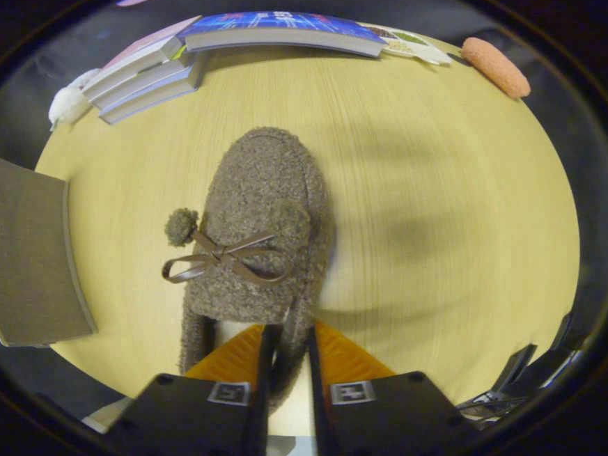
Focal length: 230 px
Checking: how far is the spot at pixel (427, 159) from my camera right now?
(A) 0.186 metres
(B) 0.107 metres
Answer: (A) 0.186 metres
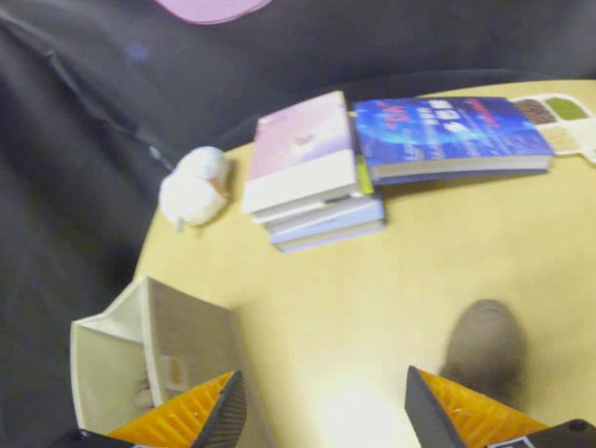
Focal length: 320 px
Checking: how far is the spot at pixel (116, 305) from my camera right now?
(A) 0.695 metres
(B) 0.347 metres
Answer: (B) 0.347 metres
